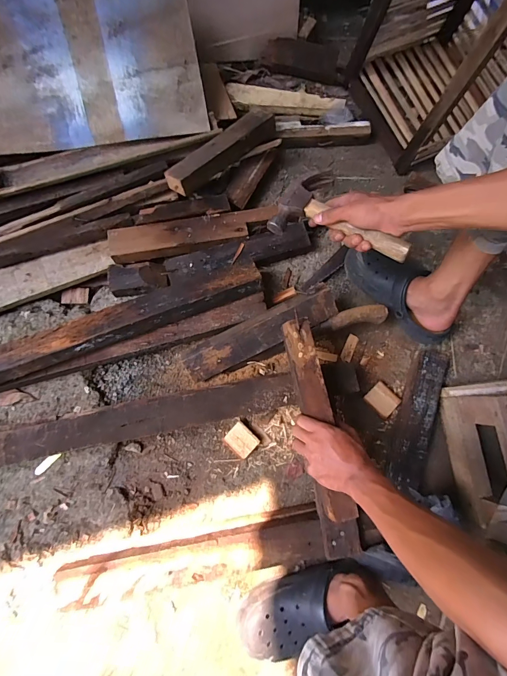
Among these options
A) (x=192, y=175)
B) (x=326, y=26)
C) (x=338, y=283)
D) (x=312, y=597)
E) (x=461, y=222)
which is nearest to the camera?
(x=461, y=222)

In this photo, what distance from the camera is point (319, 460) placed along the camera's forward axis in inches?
19.92

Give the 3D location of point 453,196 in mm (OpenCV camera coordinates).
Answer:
(248, -176, 405)

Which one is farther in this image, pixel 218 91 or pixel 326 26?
pixel 326 26

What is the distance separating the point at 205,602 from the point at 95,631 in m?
0.195

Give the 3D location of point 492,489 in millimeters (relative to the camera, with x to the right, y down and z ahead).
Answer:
(453, 288, 625)

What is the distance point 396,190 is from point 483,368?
0.462 meters

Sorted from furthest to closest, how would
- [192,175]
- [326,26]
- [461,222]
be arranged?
[326,26], [192,175], [461,222]

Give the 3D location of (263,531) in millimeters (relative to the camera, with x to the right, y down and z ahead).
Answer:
(18, 333, 582)

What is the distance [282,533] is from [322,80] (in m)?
1.036

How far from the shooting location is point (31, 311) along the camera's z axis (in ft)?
2.399

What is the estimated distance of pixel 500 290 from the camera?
774 millimetres

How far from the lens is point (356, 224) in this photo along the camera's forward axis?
0.478 metres

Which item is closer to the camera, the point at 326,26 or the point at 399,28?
the point at 399,28

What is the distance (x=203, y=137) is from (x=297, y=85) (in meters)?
0.327

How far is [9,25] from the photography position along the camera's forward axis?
2.083 ft

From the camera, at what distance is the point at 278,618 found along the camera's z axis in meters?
0.575

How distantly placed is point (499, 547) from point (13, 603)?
789mm

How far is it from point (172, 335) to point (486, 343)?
0.688 m

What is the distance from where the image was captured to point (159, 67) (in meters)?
0.697

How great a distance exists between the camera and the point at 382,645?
1.167 feet

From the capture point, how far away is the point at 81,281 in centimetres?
72.3

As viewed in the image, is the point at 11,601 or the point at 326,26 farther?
the point at 326,26
